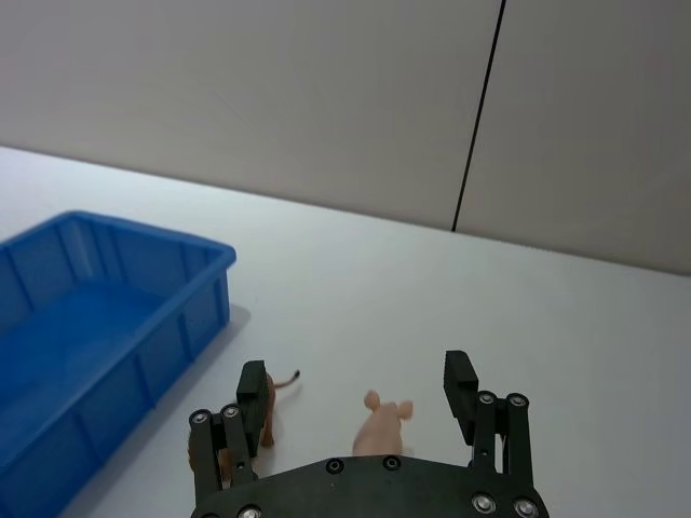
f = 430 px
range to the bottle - not in the image
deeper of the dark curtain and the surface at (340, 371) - not in view
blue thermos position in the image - not visible
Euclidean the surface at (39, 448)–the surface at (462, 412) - 20.1 cm
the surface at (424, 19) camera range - 45.0 cm
